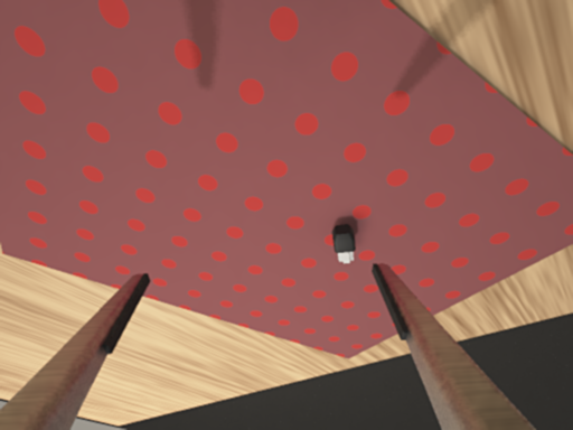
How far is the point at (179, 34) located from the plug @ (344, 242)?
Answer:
160 mm
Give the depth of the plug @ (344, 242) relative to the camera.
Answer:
208 mm
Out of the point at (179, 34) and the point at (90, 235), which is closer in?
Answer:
the point at (179, 34)
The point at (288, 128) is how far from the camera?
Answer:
166 mm
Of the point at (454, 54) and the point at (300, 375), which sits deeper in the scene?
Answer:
the point at (300, 375)
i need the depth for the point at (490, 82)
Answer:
147 mm
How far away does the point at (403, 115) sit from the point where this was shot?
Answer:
158 mm
